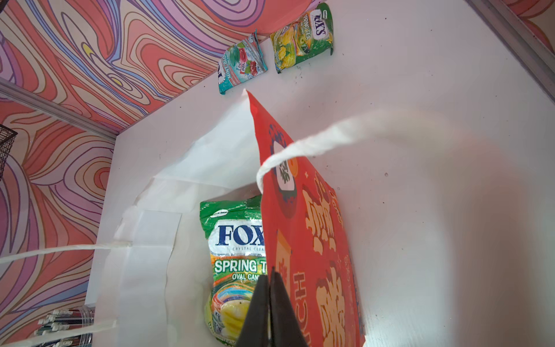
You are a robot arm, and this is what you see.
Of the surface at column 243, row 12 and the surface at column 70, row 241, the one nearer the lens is the surface at column 243, row 12.
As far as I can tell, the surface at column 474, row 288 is 241 mm from the camera.
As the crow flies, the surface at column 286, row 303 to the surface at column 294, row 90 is 454 mm.
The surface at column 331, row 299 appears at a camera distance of 150 mm.
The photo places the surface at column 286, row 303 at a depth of 72 mm.
